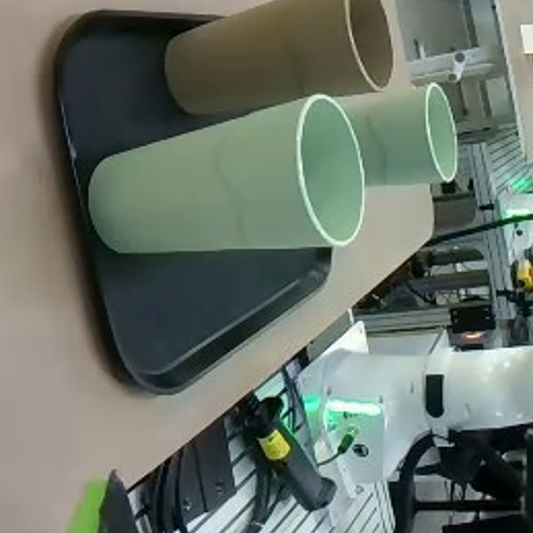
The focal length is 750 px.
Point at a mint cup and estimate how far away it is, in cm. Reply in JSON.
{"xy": [272, 178], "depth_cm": 39.0}
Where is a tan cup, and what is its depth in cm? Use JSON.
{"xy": [317, 40], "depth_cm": 48.3}
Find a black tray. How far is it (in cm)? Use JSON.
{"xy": [175, 311], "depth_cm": 52.4}
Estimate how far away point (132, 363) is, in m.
0.470
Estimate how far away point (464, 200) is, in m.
2.399
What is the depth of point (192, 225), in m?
0.425
